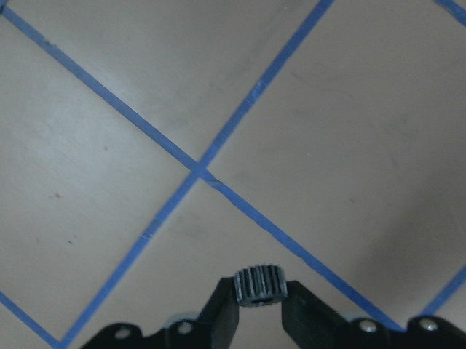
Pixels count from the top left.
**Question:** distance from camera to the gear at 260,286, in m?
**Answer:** 0.136 m

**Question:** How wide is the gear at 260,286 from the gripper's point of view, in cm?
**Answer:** 2.2 cm

